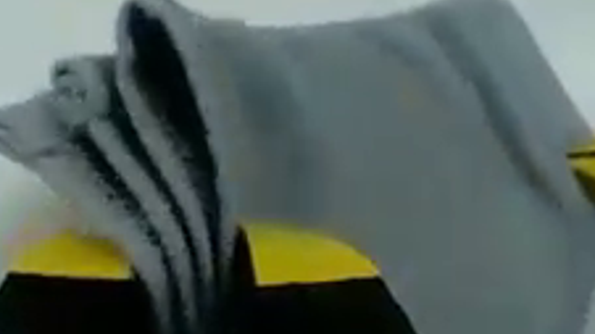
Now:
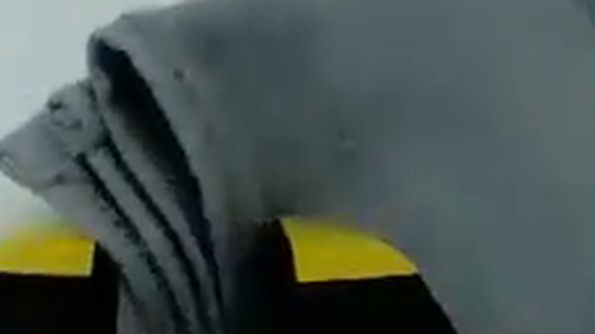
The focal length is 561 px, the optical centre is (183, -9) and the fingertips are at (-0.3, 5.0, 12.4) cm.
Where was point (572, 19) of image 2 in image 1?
[487, 142]
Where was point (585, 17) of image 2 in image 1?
[499, 142]
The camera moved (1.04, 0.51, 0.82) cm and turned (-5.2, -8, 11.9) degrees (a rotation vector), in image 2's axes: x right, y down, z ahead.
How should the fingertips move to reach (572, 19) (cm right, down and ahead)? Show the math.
In image 1: (487, 142)
Lens distortion: too large to triangulate
Estimated depth ≈ 19.2 cm
Right of the camera ≈ 16.2 cm
Down from the camera ≈ 1.2 cm
Offset = (right, down, depth) − fingertips = (16.2, 1.2, 19.2) − (-0.3, 5.0, 12.4) = (16.5, -3.8, 6.8) cm
If I closed now, would that point be between the fingertips? no
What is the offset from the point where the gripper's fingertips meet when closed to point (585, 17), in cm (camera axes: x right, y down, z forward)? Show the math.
In image 1: (499, 142)
Lens distortion: too large to triangulate
Estimated depth ≈ 19.6 cm
Right of the camera ≈ 17.4 cm
Down from the camera ≈ 1.1 cm
Offset = (right, down, depth) − fingertips = (17.4, 1.1, 19.6) − (-0.3, 5.0, 12.4) = (17.7, -3.9, 7.2) cm
If I closed now, would that point be between the fingertips? no
